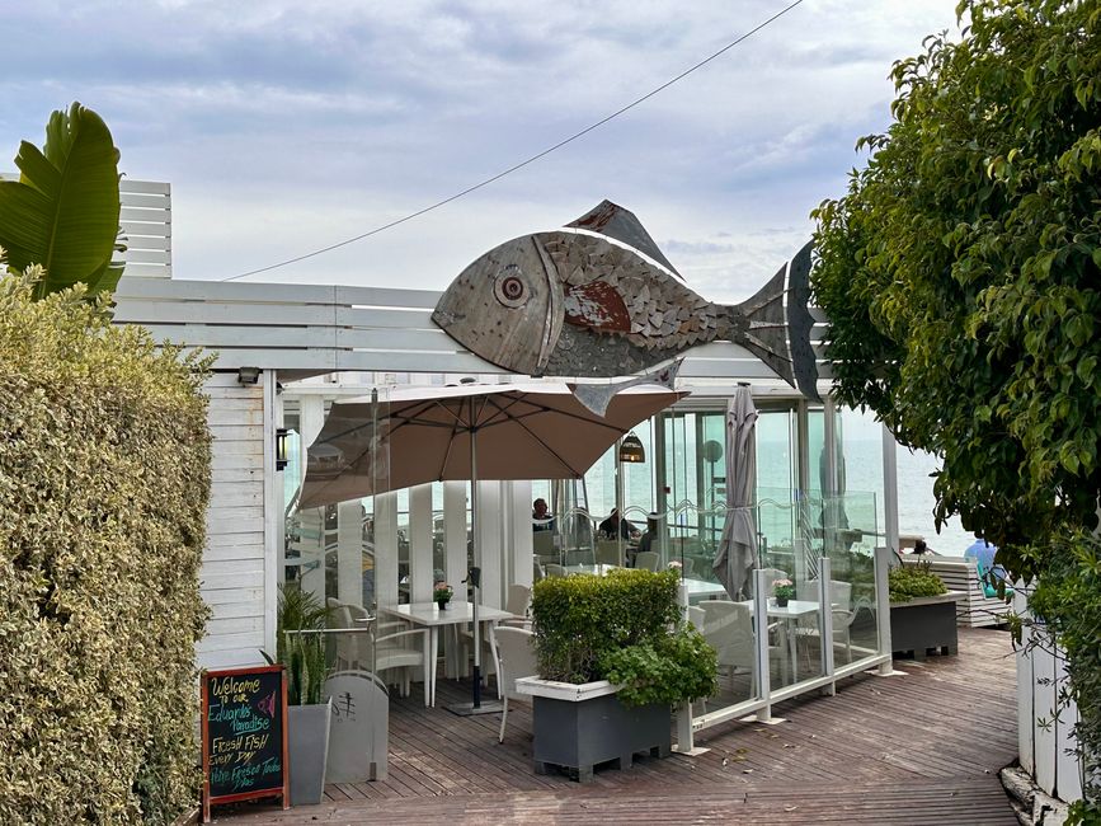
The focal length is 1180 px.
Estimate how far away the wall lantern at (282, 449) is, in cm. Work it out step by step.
Endpoints: (282, 428), (281, 471)
Actual size ≈ 31.4 cm
Apparent size = √((282 − 281)² + (471 − 428)²) = 43 px
Distance = focal length × actual size / apparent size = 1180 × 31.4 / 43 = 861.7 cm
